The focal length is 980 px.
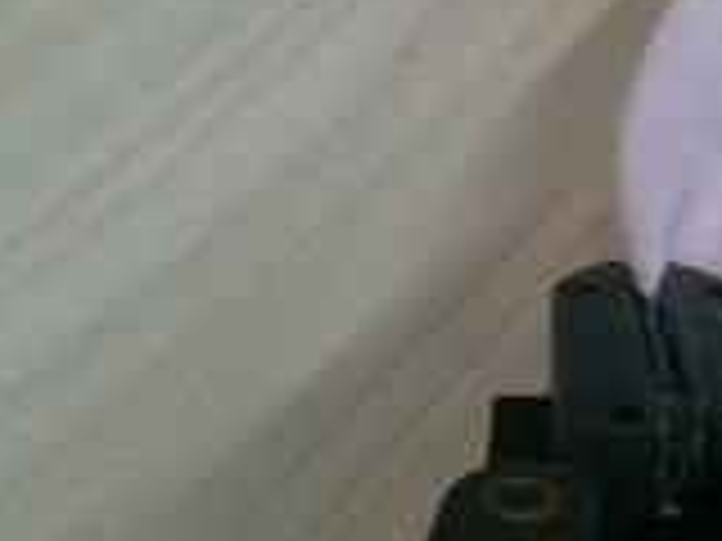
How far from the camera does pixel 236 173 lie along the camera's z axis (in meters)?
0.13

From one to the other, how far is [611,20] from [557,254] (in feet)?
0.13

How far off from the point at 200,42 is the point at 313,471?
5.9 cm

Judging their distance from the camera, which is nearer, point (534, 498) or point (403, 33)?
point (534, 498)

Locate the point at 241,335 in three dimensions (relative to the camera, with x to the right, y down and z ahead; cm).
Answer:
(-1.4, 0.8, 12.7)

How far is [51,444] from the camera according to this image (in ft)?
0.40

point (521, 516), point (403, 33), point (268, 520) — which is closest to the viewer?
point (521, 516)

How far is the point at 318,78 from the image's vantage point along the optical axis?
0.14 metres

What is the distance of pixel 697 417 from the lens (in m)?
0.08

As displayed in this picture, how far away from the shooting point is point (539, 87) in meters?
0.14

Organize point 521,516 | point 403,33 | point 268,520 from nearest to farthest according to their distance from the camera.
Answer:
point 521,516
point 268,520
point 403,33

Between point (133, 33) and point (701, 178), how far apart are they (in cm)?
7.7

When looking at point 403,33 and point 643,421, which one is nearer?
point 643,421

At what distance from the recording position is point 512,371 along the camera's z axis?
12.8cm

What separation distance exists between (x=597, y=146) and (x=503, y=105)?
1.5cm

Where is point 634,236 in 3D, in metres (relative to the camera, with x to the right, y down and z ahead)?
(0.031, -0.004, 0.109)

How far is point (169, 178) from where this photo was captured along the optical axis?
0.435 feet

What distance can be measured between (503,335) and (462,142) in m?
0.03

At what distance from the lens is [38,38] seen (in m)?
0.14

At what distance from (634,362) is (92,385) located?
68mm

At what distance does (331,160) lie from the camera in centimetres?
13.5

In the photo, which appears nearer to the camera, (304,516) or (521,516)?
(521,516)

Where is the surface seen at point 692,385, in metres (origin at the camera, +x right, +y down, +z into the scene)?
(0.028, 0.010, 0.080)
